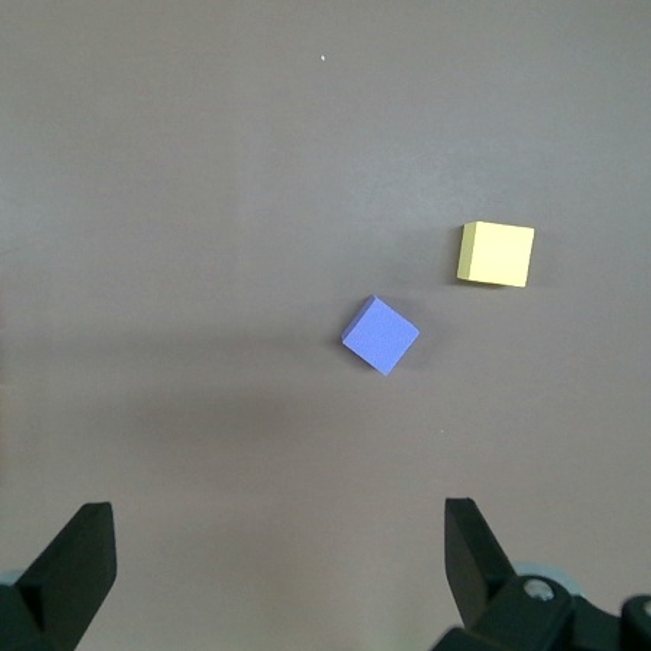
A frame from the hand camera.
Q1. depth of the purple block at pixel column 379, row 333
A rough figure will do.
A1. About 59 centimetres.

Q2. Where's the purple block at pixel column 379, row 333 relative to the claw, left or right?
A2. Right.

